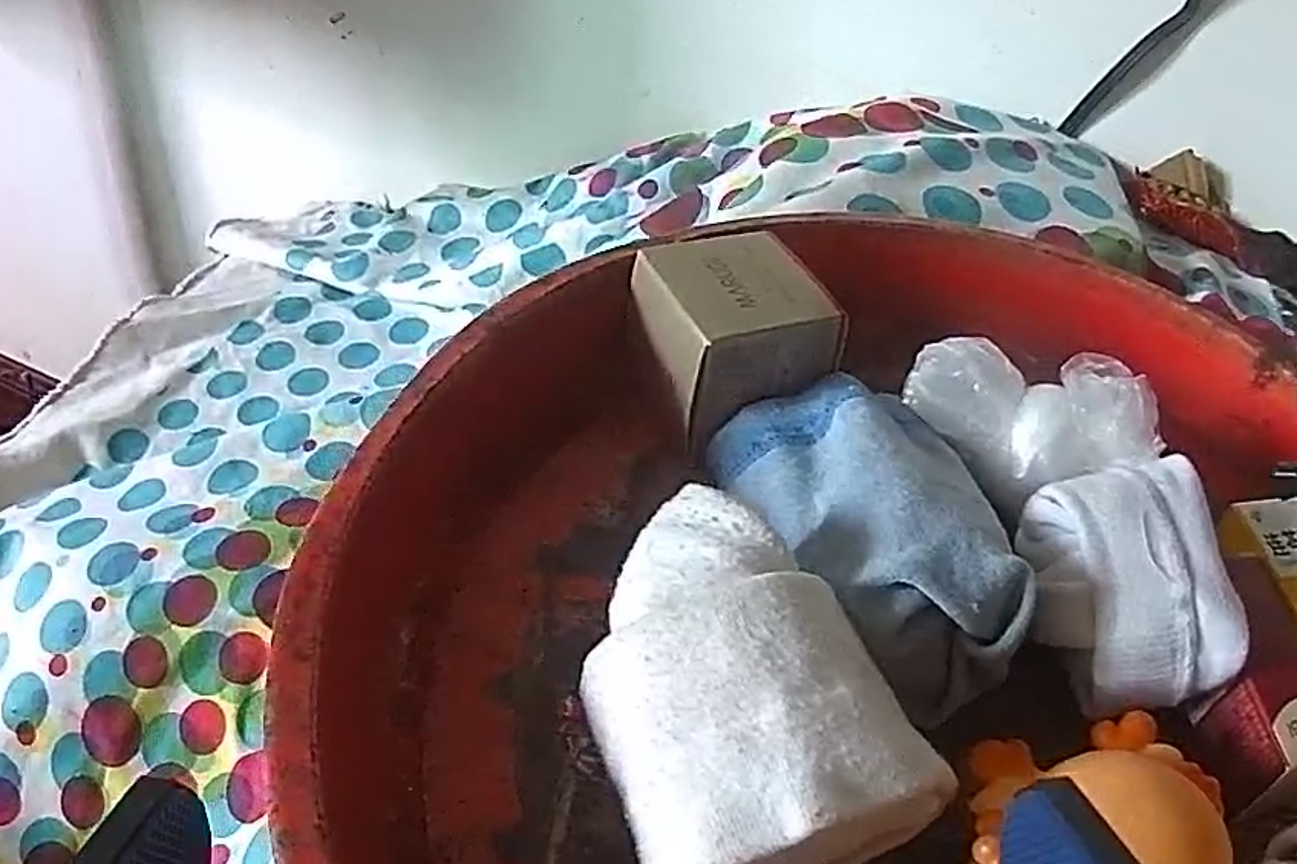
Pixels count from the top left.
Prompt: To turn away from the orange toy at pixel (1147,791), should the wrist camera pan left or right?
Response: left

Prompt: If x were measured leftward from the right edge, which of the orange toy and the image centre would have the higher x, the object or the centre?
Response: the centre

